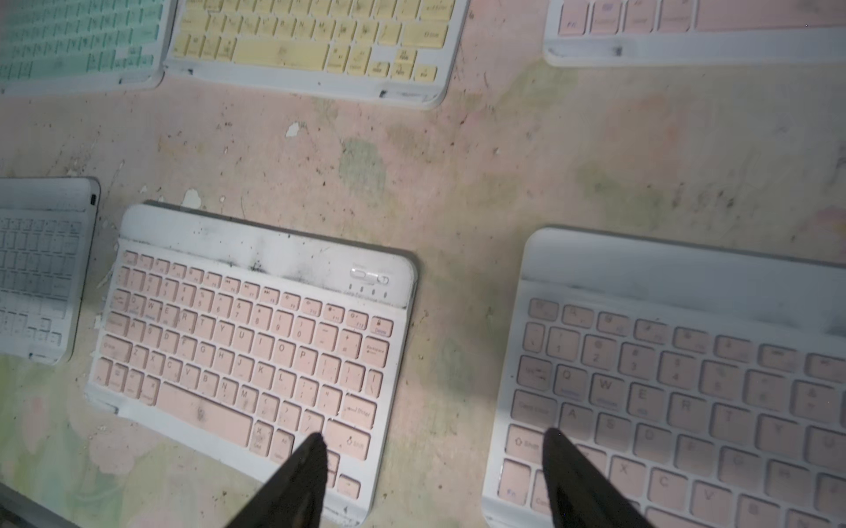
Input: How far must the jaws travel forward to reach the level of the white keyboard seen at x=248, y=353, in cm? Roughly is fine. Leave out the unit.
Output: 10
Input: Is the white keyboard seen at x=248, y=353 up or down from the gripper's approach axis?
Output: down
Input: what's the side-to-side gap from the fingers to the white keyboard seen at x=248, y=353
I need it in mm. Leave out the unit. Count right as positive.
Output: -126
